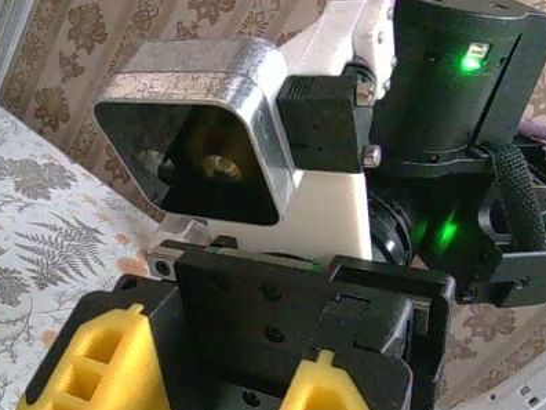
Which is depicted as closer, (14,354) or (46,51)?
(14,354)

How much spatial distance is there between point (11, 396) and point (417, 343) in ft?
1.212

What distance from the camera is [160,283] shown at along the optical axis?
16.0 centimetres

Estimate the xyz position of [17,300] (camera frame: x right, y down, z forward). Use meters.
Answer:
(-0.243, 0.090, 0.487)

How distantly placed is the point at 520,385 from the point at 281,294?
0.368 m

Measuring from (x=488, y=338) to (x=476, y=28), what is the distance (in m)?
0.661

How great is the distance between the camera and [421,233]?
0.244 metres

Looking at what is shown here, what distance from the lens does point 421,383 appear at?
0.151m

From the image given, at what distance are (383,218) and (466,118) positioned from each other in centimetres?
4.5

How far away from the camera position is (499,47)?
188 mm

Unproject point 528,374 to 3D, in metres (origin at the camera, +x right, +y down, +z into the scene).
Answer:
(0.206, 0.137, 0.438)

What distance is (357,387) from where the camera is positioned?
11.4cm

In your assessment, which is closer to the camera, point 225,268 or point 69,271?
point 225,268

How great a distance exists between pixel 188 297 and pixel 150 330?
0.064ft

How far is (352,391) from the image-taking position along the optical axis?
0.113 m

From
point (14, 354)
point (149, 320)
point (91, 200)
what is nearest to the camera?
point (149, 320)

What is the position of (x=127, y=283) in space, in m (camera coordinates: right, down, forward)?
(-0.045, 0.024, 0.162)

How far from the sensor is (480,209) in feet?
0.749

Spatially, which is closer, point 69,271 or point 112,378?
point 112,378

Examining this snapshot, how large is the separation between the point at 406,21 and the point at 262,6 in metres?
0.577

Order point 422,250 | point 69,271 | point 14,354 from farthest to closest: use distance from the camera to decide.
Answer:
point 69,271 > point 14,354 > point 422,250

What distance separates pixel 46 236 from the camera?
0.592m

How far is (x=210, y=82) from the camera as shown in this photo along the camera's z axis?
11.4 centimetres
